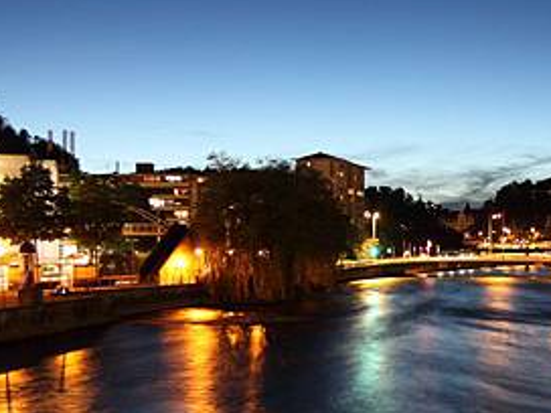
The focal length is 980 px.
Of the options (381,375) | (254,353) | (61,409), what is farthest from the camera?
(254,353)

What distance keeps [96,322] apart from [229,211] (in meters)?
20.5

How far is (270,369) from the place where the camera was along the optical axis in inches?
1517

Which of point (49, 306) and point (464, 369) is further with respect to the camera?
point (49, 306)

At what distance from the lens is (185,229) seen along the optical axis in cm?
8018

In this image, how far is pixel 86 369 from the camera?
3863 cm

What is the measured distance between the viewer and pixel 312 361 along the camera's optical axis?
41.4 metres

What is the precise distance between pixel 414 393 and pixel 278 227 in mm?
44095

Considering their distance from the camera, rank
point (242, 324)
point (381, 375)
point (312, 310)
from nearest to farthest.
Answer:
point (381, 375)
point (242, 324)
point (312, 310)

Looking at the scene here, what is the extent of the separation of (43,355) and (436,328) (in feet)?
79.7

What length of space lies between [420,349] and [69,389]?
62.0 ft

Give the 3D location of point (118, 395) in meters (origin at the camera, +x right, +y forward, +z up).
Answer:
(-4.97, 31.88, -6.05)

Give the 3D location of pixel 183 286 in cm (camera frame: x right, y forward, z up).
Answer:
(-665, 7298, -588)

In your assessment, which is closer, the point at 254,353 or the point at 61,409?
the point at 61,409

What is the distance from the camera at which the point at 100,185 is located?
79.9 metres

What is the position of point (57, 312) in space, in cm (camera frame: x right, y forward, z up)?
(-1085, 5103, -540)

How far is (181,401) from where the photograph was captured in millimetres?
30595

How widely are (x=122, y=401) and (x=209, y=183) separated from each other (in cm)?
4661

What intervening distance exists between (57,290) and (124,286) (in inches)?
327

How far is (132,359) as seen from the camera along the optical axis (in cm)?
4174

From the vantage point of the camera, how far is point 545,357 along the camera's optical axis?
138 ft

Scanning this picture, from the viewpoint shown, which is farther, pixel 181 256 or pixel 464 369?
pixel 181 256

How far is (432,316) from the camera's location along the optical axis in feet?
222
